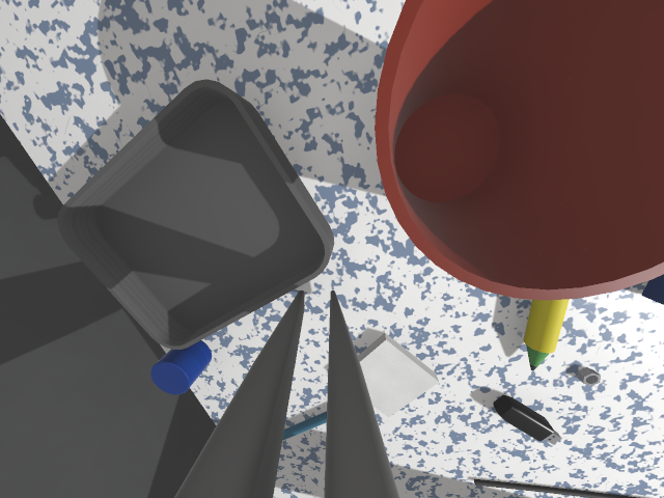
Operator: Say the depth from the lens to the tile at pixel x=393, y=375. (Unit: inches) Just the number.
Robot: 6.6
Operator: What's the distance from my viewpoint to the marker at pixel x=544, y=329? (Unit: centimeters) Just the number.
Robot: 13.7
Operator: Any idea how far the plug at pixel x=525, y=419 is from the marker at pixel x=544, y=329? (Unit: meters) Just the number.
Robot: 0.075
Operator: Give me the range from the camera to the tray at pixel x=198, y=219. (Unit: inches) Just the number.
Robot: 6.0
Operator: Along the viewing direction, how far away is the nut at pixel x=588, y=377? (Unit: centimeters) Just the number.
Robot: 15.8
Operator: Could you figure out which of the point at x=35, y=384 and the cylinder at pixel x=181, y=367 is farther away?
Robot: point at x=35, y=384
